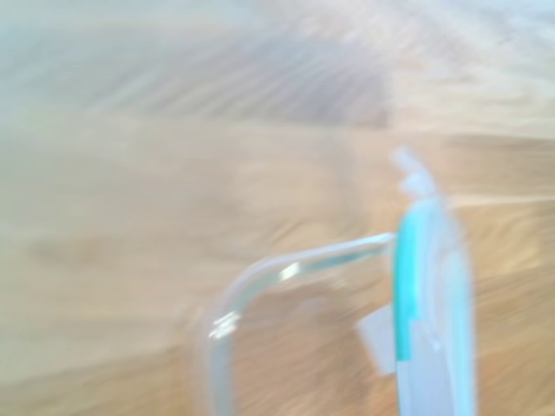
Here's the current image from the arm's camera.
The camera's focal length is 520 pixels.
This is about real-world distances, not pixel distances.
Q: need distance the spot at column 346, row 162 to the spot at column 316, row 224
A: About 4.5 cm.
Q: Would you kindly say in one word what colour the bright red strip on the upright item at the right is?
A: Teal
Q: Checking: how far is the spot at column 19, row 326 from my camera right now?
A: About 19.9 cm.
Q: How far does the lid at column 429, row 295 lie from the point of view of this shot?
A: About 33.3 cm.
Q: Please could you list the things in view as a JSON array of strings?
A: ["glass container", "lid with a teal strip", "wooden surface"]
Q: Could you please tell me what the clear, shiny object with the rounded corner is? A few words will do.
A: a glass container
